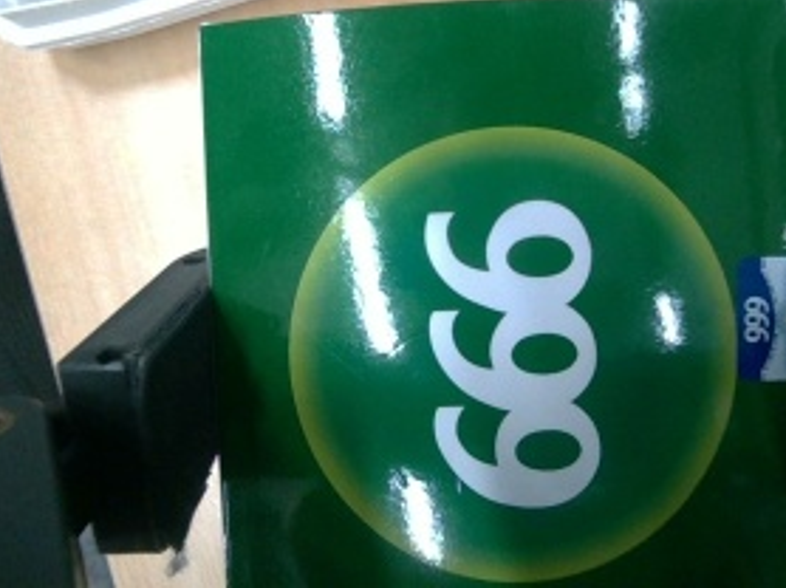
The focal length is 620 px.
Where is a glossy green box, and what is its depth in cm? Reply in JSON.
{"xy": [507, 171], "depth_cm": 7.6}
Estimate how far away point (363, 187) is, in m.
0.077
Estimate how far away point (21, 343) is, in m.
0.217
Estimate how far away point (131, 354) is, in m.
0.065
